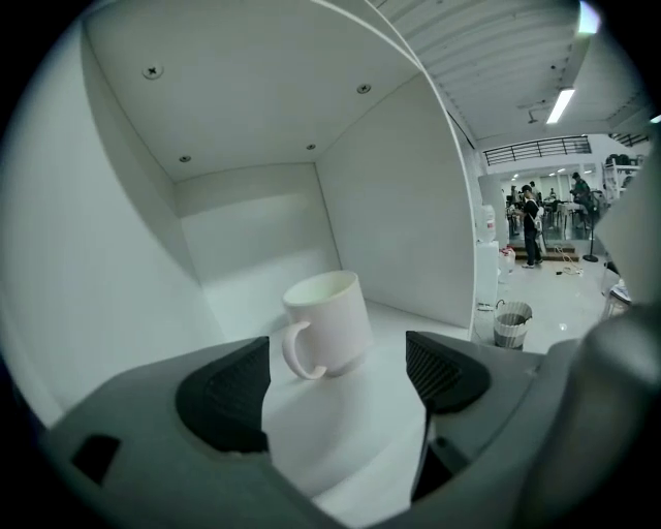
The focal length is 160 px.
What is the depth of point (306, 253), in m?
0.29
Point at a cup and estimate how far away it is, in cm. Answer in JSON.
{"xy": [327, 323], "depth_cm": 12.6}
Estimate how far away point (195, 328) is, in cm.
13.2
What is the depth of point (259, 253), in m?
0.24
